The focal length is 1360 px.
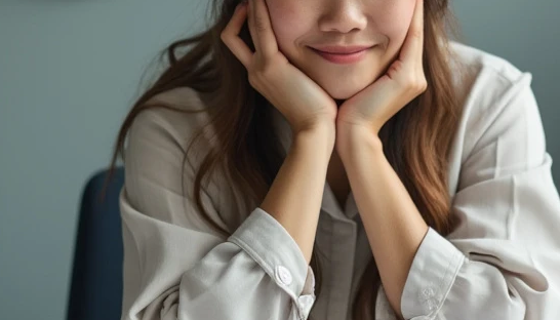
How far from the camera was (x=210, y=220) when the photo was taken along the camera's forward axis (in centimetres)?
160

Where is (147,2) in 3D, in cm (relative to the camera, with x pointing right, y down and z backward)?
(-29, -34, -297)

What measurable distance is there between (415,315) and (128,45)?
1628mm

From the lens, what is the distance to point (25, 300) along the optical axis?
118 inches

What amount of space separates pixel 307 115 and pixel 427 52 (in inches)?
8.1

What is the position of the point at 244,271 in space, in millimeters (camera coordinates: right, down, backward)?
(-37, 119, -1466)

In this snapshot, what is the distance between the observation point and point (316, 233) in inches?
66.5

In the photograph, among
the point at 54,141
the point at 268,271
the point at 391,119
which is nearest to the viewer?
the point at 268,271

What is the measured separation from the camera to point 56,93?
298 cm

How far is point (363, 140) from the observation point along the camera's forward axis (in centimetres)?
159

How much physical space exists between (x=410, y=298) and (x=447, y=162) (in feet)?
0.84

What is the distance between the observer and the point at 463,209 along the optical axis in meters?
1.57

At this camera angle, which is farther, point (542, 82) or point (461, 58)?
point (542, 82)

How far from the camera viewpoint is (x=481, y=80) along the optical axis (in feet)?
5.62

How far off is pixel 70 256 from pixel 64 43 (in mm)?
461

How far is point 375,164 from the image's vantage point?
1.57m

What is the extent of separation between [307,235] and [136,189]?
0.74 feet

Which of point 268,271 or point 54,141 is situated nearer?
point 268,271

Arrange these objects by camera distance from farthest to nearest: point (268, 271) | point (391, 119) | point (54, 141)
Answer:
point (54, 141)
point (391, 119)
point (268, 271)

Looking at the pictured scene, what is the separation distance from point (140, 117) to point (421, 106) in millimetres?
349

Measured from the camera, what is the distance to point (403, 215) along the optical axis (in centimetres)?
151

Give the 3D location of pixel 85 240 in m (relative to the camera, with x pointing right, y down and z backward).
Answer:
(-0.27, 0.11, -1.89)

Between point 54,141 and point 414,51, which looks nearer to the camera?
point 414,51
